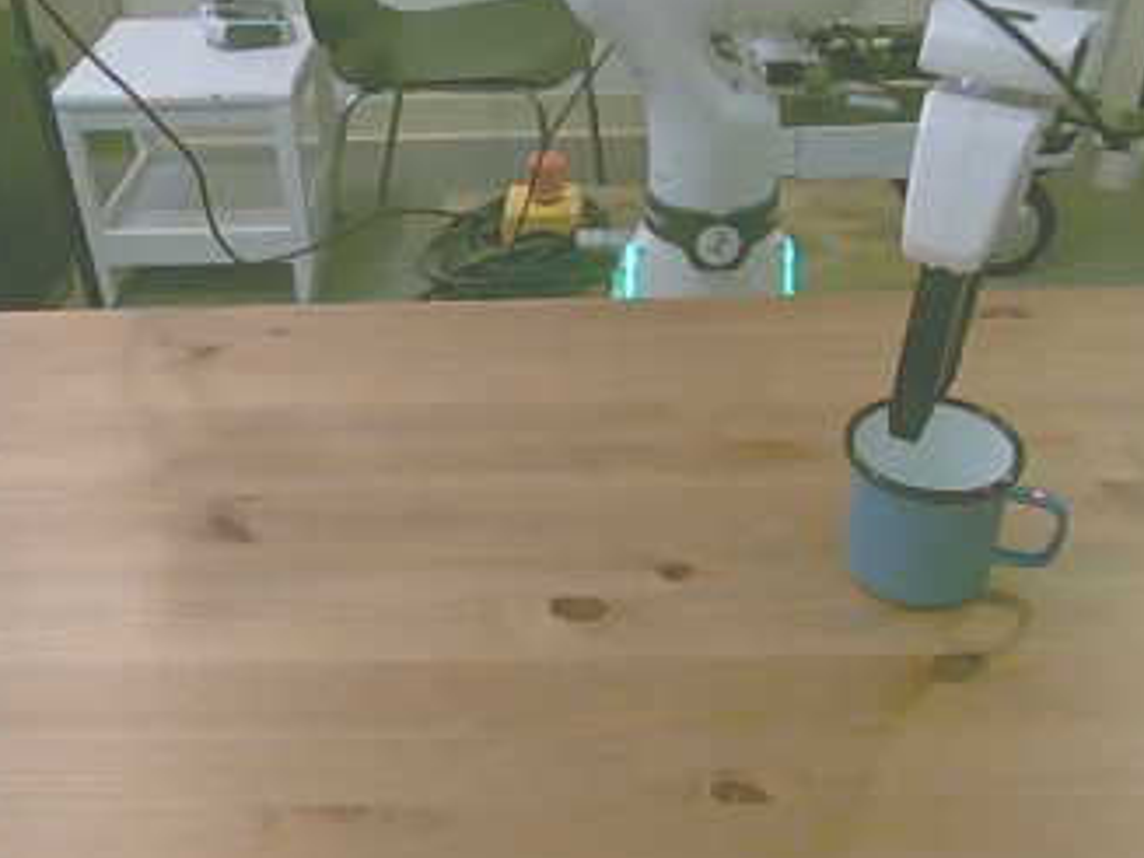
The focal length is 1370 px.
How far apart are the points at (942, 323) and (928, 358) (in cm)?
2.0
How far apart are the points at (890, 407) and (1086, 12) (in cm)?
20.3
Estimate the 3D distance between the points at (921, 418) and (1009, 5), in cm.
19.8
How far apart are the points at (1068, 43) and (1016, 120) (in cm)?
4.5
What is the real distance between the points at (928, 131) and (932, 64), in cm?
2.9
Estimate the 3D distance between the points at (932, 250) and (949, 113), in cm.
5.9
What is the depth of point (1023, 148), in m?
0.58
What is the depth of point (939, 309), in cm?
65.0
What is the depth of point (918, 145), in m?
0.60
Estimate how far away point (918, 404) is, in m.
0.68
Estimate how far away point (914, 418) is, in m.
0.68
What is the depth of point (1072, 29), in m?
0.61
